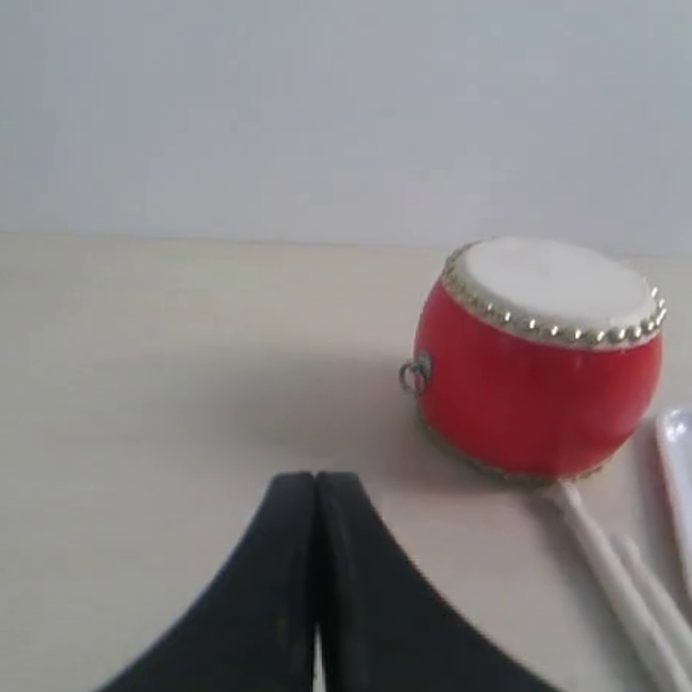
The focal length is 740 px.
**Question:** Lining up with the drumsticks seen at (633, 606) — what's the left/right and up/down move for the gripper? In millimetres, please. Roughly is fine. Format: JSON Use signs: + is right and up.
**Answer:** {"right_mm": 155, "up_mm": -179}

**Question:** What distance lies between the drum seen at (537, 360) and the tips of the gripper? In millimetres, please. Roughly is fine. Format: JSON
**Answer:** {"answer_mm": 288}

**Question:** By how much should the gripper move forward to bring its tips level with the drumsticks seen at (633, 606)? In millimetres, please. Roughly is fine. Format: JSON
**Answer:** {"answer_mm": 189}

